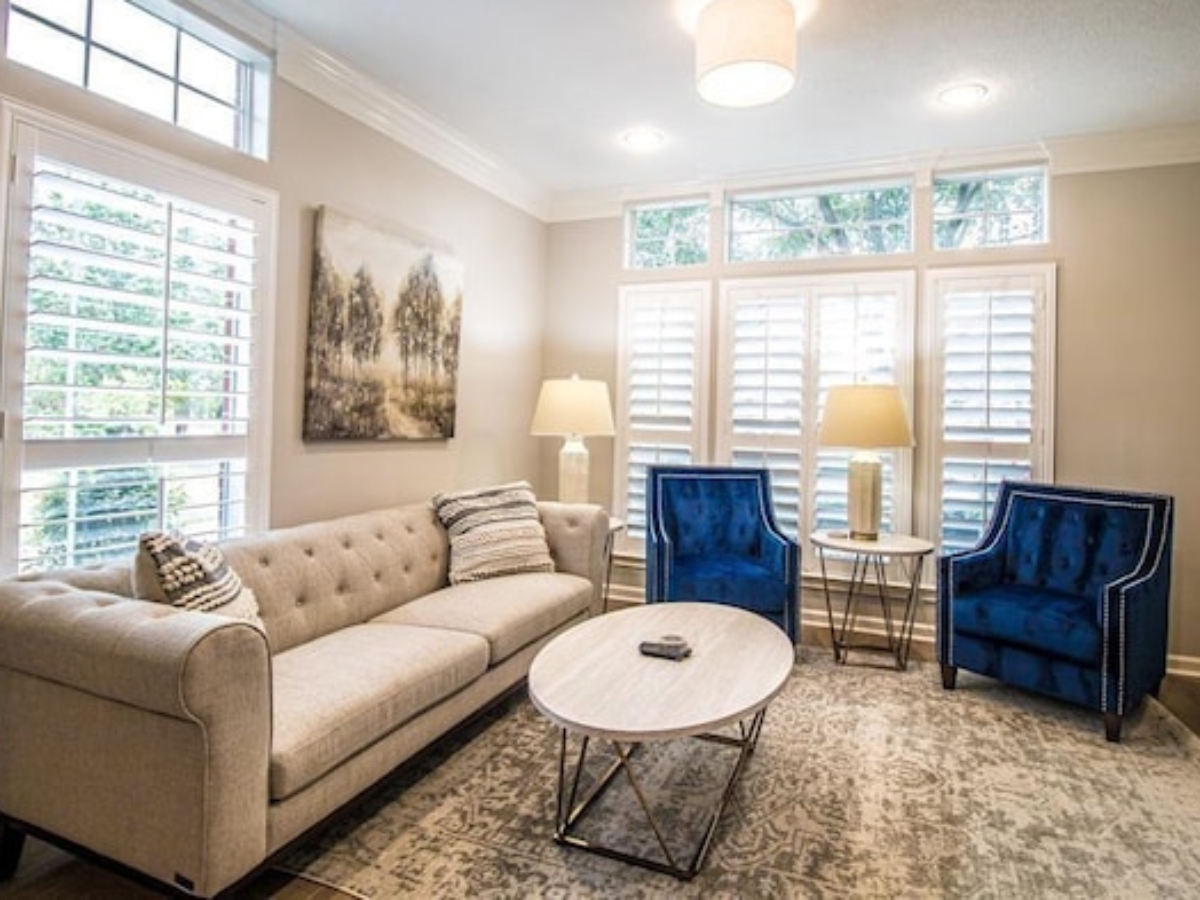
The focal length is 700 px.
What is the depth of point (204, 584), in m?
2.008
